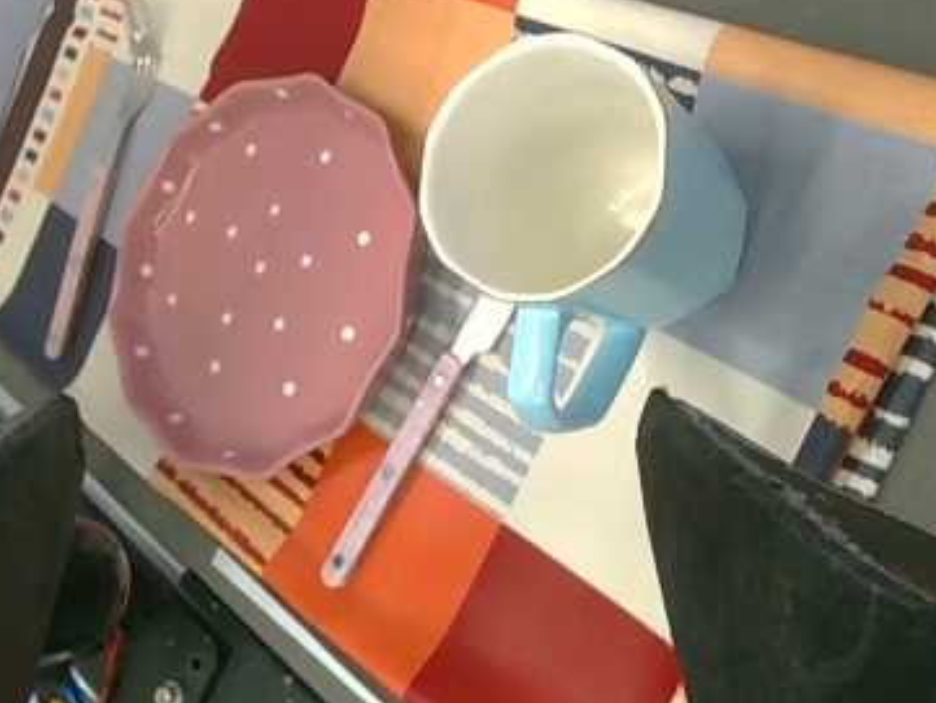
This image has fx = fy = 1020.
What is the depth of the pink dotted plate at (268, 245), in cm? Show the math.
Actual span ≈ 19.3 cm
Opposite edges: (225, 473), (305, 76)
Span in the image = √((305 - 225)² + (473 - 76)²) = 405 px
Distance from the camera = focal length · actual span / span in the image = 1020 · 19.3 / 405 = 48.6 cm
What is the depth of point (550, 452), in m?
0.402
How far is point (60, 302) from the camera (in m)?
0.594
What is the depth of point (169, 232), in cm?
54.5
